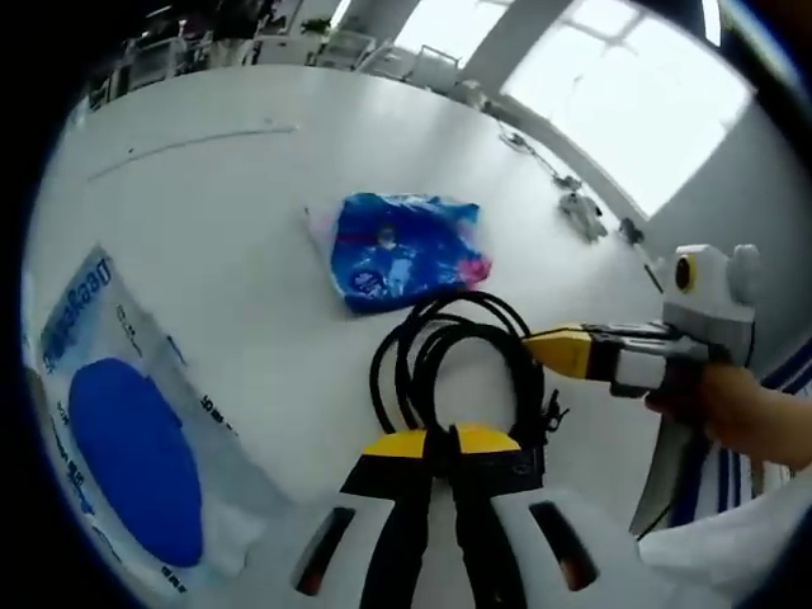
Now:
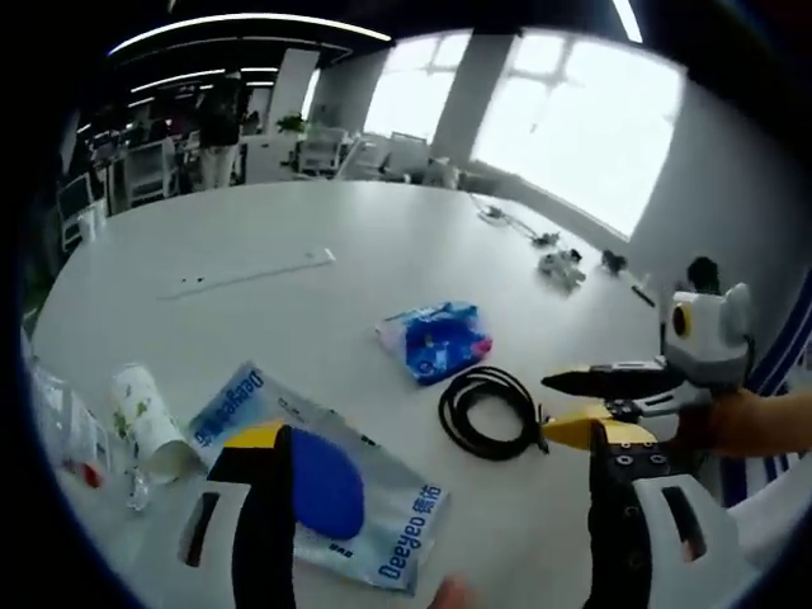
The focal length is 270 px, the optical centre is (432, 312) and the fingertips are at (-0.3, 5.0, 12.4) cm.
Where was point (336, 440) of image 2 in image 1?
[170, 397]
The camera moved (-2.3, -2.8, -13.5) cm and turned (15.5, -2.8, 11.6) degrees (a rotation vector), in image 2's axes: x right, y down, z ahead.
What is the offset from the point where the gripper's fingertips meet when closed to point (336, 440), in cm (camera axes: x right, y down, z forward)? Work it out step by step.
Same point in image 1: (170, 397)
Lens distortion: too large to triangulate
Depth: about 19.8 cm
Right of the camera: about -8.0 cm
Down from the camera: about 10.8 cm
Offset = (right, down, depth) - fingertips = (-8.0, 10.8, 19.8) - (-0.3, 5.0, 12.4) = (-7.7, 5.8, 7.4) cm
Between the fingers? no
